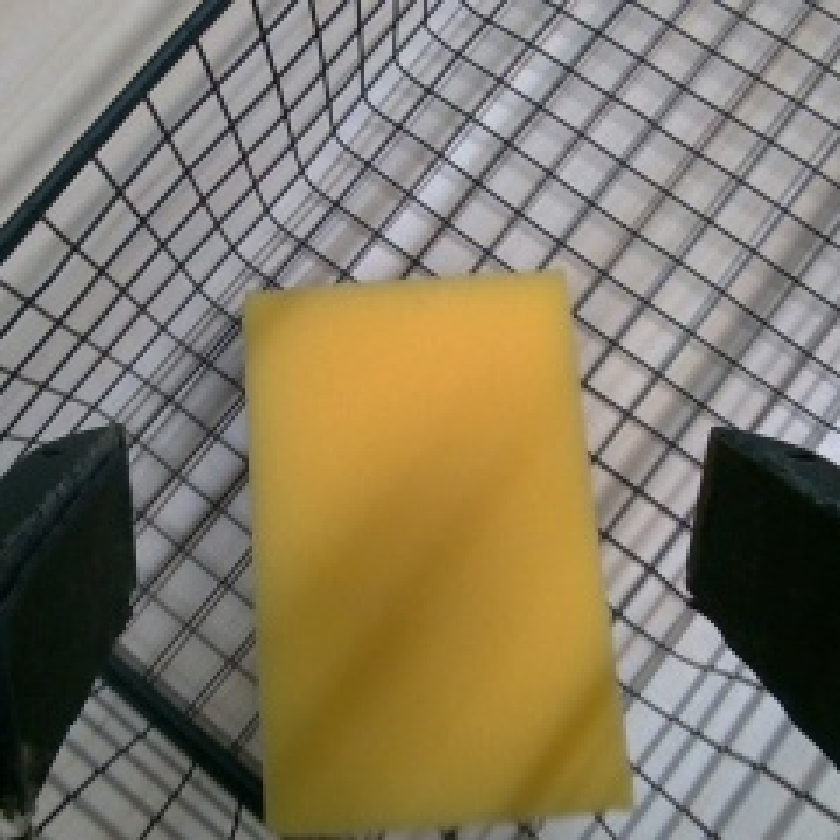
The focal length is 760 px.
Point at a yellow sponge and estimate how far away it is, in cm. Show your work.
Pixel: (442, 691)
Opposite edges: (257, 566), (592, 540)
Size in pixels = √((592 - 257)² + (566 - 540)²) = 336 px
Actual size ≈ 6.5 cm
Depth = focal length × actual size / size in pixels = 760 × 6.5 / 336 = 14.7 cm
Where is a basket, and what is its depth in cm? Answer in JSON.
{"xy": [785, 173], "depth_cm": 19.0}
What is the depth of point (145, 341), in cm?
19.1
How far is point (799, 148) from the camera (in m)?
0.191
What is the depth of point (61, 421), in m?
0.189
